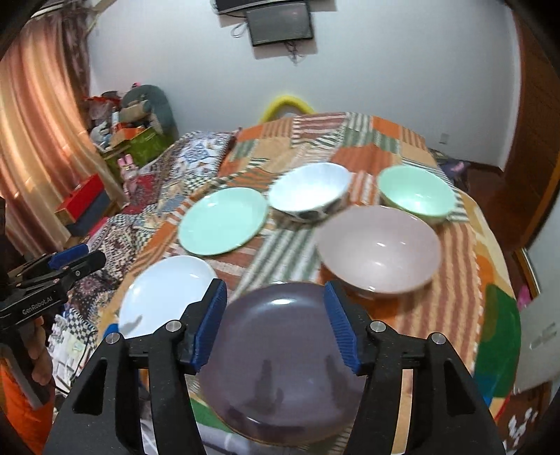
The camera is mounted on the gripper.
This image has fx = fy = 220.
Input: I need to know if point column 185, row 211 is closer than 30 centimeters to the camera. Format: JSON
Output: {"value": false}
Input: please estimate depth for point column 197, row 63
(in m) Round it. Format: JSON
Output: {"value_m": 1.13}
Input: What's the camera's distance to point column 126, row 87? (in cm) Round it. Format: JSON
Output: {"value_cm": 123}
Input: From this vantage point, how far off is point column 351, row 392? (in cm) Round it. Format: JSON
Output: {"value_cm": 15}
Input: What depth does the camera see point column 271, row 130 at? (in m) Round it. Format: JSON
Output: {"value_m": 0.76}
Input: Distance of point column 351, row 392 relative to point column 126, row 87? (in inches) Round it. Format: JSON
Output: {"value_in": 88}
